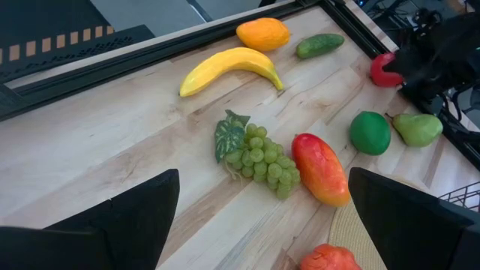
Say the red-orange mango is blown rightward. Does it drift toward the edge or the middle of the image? the edge
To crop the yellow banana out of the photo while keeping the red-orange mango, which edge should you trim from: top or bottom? top
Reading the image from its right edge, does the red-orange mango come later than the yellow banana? no
